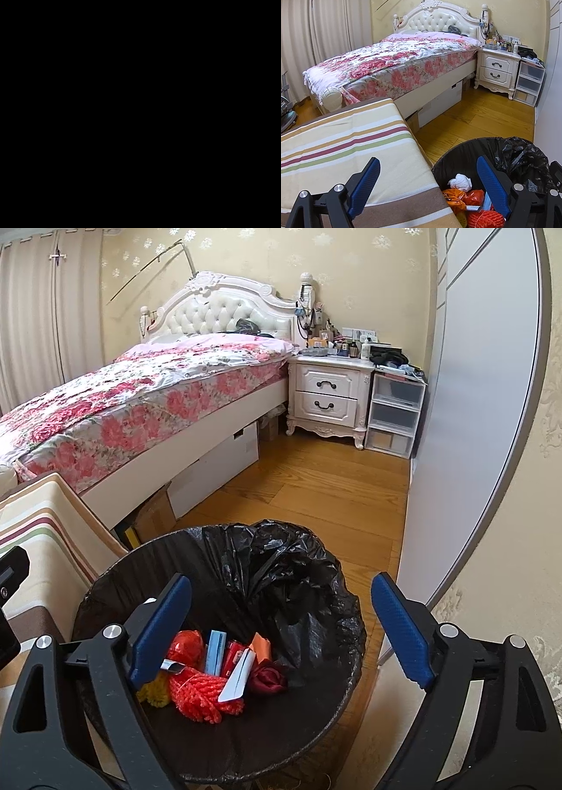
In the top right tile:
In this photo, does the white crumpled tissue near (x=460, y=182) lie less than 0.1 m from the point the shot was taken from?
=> no
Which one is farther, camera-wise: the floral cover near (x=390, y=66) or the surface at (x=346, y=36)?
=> The surface at (x=346, y=36), I'd say.
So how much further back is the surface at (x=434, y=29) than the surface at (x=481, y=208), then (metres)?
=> Roughly 1.816 m farther from the camera.
